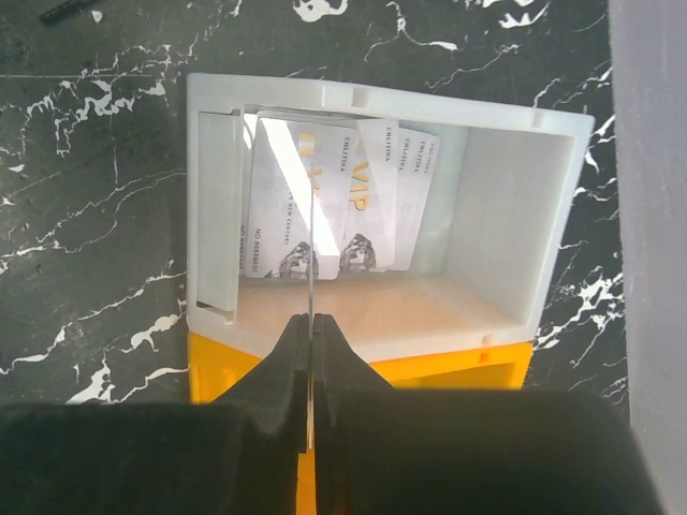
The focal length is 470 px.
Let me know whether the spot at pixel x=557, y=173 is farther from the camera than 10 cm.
yes
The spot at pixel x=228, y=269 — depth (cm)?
21.2 cm
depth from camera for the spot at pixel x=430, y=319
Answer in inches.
9.9 in
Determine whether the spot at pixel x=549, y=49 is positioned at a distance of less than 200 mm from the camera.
no
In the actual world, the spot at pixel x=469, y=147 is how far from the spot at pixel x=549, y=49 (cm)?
8.3 cm
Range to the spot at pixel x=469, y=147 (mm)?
288 mm
